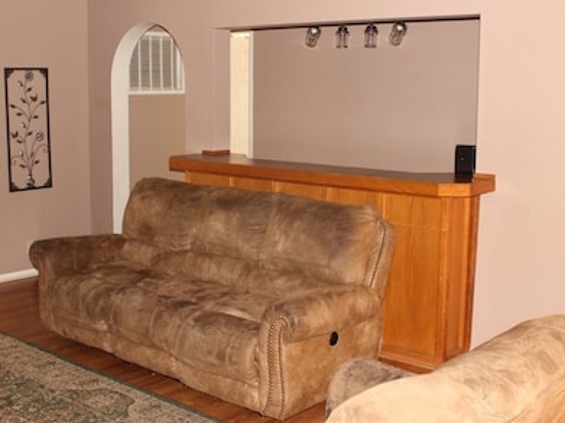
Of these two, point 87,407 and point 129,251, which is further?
point 129,251

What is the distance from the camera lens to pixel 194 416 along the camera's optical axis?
12.3ft

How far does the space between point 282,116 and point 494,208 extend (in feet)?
7.22

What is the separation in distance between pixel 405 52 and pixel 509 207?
147 centimetres

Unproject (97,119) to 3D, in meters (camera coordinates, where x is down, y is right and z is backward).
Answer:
(-0.84, -1.68, -6.81)

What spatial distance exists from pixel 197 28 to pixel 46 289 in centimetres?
238

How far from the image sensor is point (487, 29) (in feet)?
14.3

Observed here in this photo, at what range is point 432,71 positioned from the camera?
516 cm

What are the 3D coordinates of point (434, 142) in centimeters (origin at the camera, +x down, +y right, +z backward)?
(-48, 105, -520)

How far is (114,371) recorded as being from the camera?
4360 mm

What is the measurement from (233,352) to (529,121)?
212 cm

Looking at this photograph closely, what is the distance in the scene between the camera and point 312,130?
19.4 ft

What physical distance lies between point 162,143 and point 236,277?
350 cm

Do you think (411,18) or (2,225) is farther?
(2,225)

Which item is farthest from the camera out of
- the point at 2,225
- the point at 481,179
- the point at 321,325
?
the point at 2,225

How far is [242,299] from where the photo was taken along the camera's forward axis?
420 cm

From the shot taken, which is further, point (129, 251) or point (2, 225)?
point (2, 225)

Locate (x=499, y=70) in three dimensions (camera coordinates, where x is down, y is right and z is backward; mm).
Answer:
(-823, 1259, -4362)

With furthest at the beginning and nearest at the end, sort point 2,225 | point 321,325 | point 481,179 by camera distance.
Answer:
point 2,225, point 481,179, point 321,325

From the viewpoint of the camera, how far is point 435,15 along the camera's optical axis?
455 centimetres

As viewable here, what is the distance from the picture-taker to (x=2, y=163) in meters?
6.35

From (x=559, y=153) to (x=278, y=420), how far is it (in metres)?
2.11

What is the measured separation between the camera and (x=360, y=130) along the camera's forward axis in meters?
5.61
